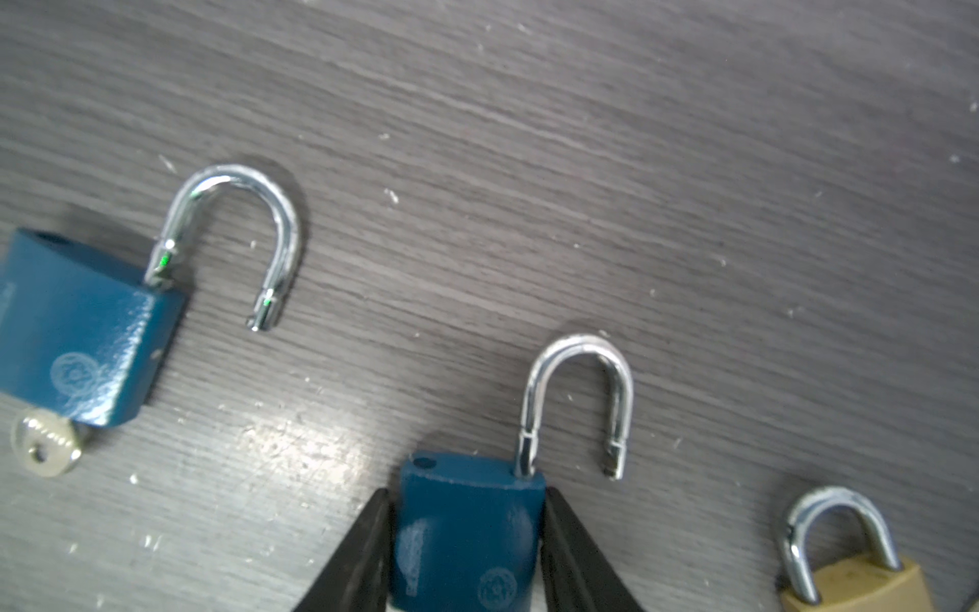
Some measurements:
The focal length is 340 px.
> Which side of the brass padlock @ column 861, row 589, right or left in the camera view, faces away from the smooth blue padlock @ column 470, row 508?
right
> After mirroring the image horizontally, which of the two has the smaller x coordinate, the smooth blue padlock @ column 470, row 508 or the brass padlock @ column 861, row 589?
the brass padlock
